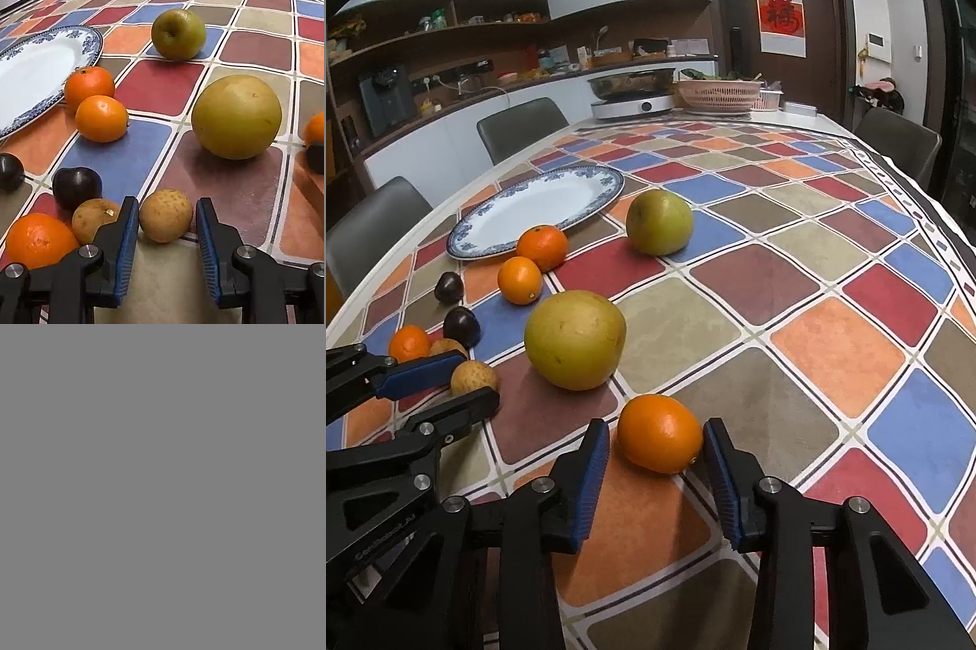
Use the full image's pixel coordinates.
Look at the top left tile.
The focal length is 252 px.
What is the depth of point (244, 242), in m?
0.116
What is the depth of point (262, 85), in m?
0.126
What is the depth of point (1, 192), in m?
0.159
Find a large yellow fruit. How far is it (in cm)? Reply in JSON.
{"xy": [236, 117], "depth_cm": 11.8}
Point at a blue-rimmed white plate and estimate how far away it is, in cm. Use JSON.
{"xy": [7, 92], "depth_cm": 24.7}
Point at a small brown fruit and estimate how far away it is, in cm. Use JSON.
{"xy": [166, 222], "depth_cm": 10.9}
